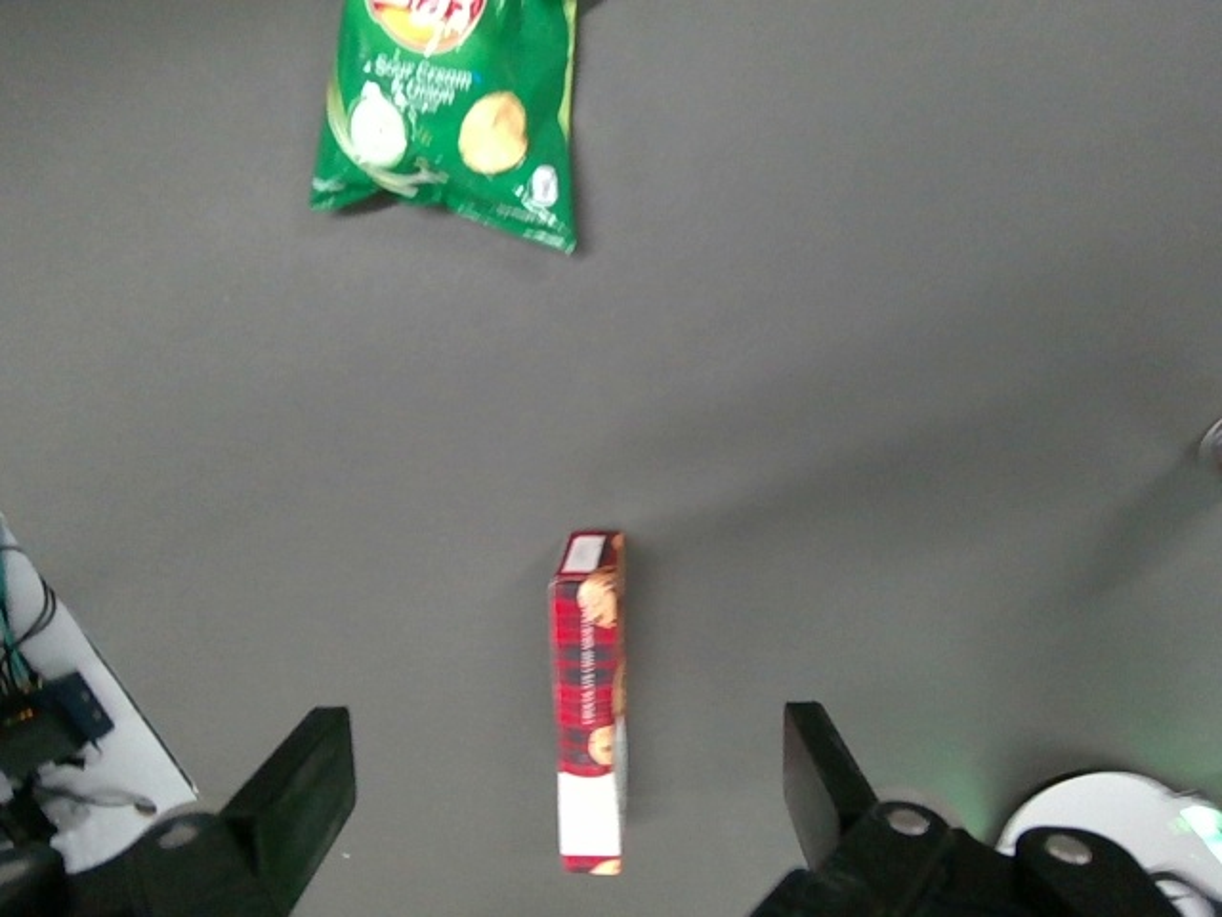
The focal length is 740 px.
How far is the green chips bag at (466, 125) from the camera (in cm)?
42.8
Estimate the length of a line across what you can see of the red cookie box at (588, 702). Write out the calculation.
Actual size ≈ 24.7 cm
Opposite edges: (586, 531), (590, 873)
Size in pixels = √((590 - 586)² + (873 - 531)²) = 342 px
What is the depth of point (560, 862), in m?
0.650
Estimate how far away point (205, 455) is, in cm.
55.0
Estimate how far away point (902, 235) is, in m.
0.485
